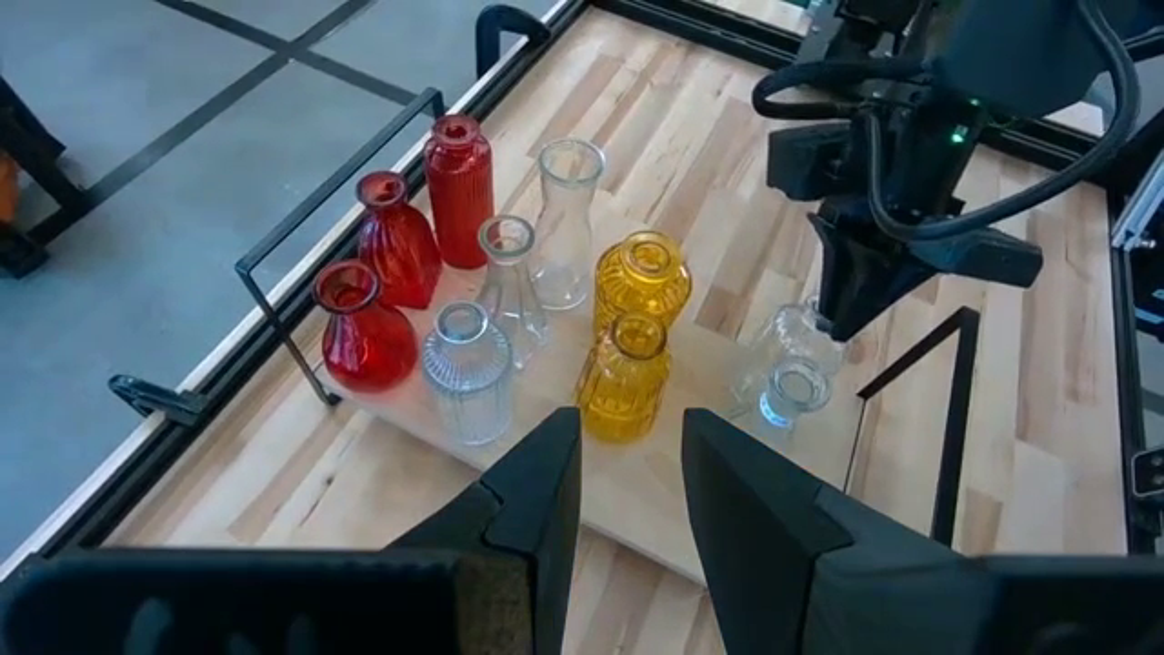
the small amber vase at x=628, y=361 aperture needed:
6 centimeters.
